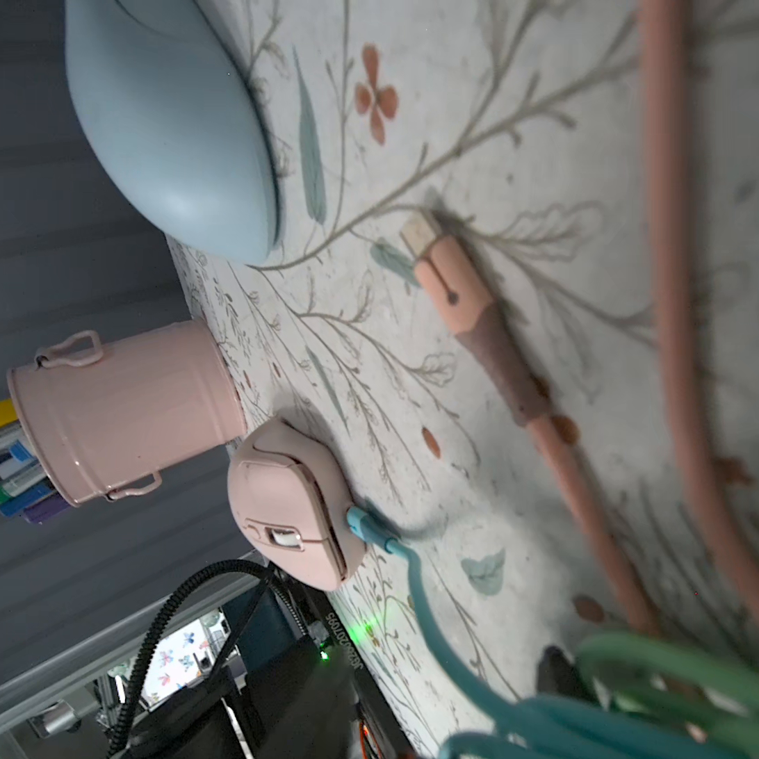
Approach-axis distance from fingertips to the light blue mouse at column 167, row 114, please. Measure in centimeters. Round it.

~8 cm

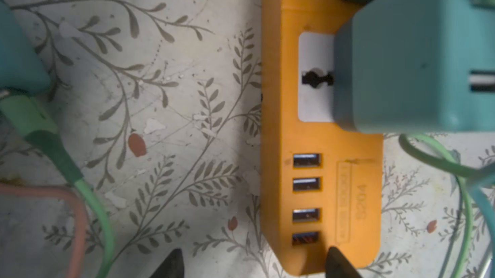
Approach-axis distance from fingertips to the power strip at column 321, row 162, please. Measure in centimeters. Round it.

~2 cm

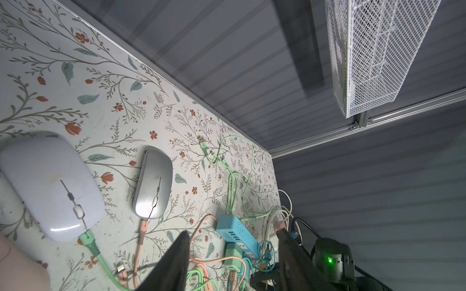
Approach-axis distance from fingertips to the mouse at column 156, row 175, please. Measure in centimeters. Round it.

~16 cm

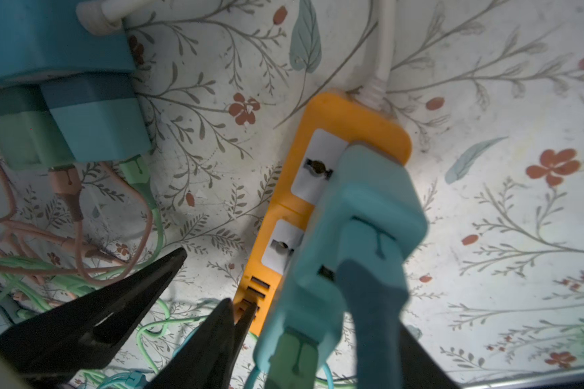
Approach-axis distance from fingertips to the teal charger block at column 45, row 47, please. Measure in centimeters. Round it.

~4 cm

